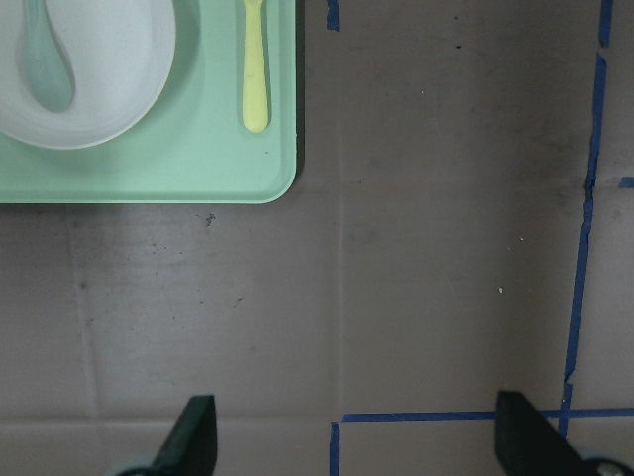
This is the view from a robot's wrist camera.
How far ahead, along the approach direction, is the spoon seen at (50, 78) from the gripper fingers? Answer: roughly 251 mm
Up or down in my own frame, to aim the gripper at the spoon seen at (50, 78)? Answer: up
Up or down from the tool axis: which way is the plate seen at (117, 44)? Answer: up
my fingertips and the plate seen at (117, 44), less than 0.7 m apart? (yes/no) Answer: yes
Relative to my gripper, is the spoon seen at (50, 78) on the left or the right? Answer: left
